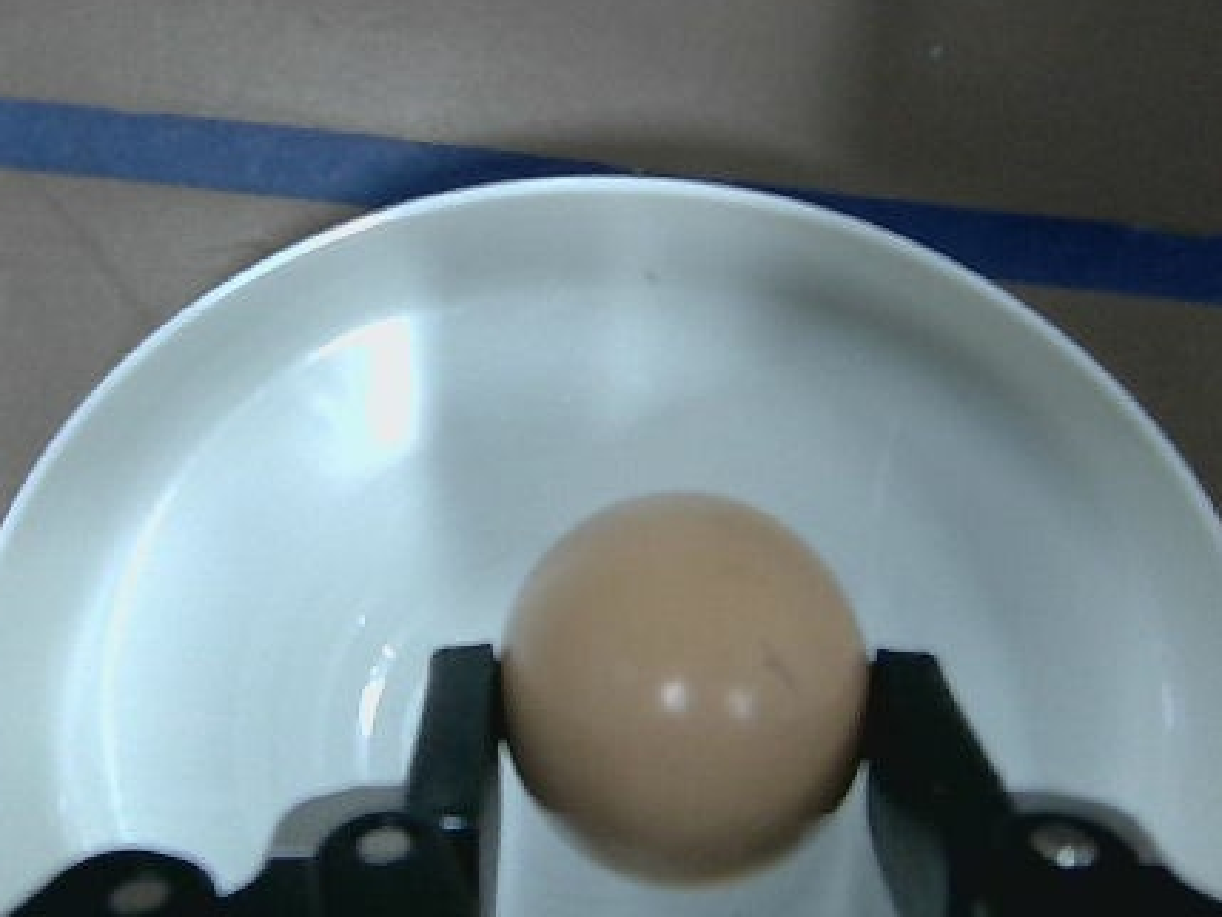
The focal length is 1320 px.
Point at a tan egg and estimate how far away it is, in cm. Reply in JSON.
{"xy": [687, 679], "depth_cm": 13.0}
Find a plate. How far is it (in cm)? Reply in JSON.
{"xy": [206, 556], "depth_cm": 19.3}
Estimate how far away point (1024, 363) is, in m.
0.17
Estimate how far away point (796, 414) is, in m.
0.18
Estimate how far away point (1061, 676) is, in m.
0.19
